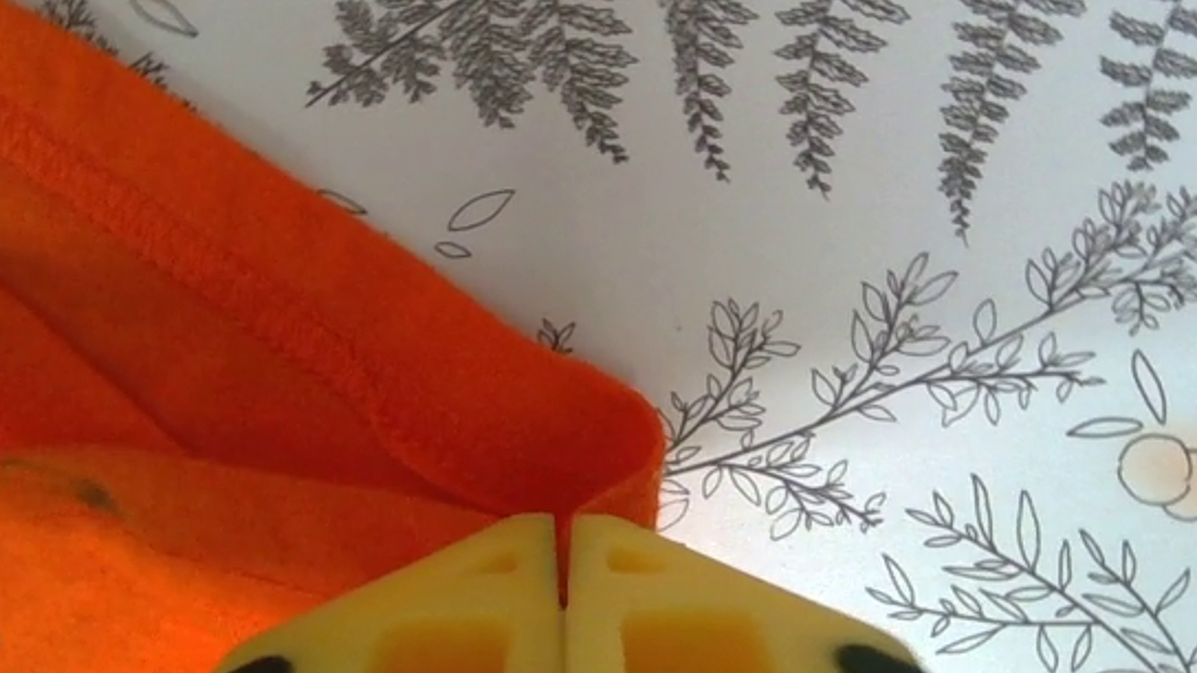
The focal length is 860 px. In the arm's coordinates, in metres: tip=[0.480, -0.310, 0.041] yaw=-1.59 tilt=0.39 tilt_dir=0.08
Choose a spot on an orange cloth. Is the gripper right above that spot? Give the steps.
Orange cloth: pixel (155, 405)
Where the gripper would land: (567, 501)
Gap right in the picture ≈ -0.055 m
Gap up in the picture ≈ 0.012 m
Picture right, in the arm's axes = (cos(yaw), sin(yaw)) = (cos(-1.59), sin(-1.59)) = (-0.019, -1.000)
Picture up, in the arm's axes = (-sin(yaw), cos(yaw)) = (1.000, -0.019)
Move = gap right · picture right + gap up · picture up = -0.055 · (-0.019, -1.000) + 0.012 · (1.000, -0.019) = (0.013, 0.055) m
Goal = tip + move = (0.480, -0.310) + (0.013, 0.055) = (0.493, -0.255) m
Length of the move = √(0.013² + 0.055²) = 0.057 m
Lined up (within 0.02 m)? 0.057 ≥ 0.02, so no
